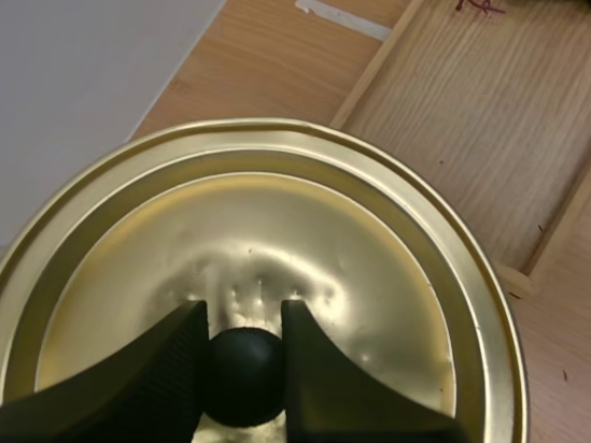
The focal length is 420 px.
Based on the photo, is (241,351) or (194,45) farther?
(194,45)

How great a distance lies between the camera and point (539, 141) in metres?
0.27

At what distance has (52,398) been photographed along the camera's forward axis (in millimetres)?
69

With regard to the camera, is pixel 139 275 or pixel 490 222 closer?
pixel 139 275

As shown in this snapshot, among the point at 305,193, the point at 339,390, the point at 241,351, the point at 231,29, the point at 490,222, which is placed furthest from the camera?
the point at 231,29

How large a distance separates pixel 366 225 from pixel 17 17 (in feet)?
1.41

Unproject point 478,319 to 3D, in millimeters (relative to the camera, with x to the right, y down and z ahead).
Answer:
(58, 31, 134)

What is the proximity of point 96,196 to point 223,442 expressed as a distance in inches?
3.53

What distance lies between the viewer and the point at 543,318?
258 mm

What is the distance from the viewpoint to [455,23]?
0.990 ft

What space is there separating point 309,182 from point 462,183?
0.17 meters

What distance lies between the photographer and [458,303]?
0.14m

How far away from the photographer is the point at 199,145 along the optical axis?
0.14 meters

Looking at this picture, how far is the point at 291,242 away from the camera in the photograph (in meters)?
0.15

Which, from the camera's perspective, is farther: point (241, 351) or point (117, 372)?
point (241, 351)

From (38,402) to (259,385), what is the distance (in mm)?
59

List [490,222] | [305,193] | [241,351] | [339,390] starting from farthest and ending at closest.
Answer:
[490,222]
[305,193]
[241,351]
[339,390]

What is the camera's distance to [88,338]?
0.14 meters

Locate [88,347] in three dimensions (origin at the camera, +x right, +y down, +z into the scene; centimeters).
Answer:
(-7.1, 4.3, 14.3)

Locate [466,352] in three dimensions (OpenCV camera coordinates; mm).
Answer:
(55, 42, 136)

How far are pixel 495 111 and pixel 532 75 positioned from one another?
0.04 meters

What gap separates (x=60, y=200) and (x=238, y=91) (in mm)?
218

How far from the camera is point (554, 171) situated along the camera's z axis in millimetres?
268
